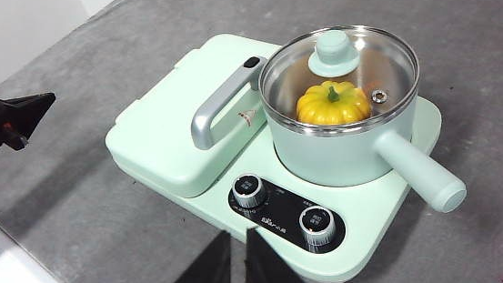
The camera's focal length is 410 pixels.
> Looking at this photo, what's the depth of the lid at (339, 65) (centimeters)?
That's 39.4 cm.
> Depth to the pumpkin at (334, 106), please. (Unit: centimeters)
I'd say 43.9 cm.
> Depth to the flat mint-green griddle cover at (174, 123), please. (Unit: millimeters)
513 mm or so.
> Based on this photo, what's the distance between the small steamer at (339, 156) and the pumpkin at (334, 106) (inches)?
Around 2.7 in.
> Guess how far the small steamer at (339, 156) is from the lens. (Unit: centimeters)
Roughly 39.4 cm from the viewpoint.
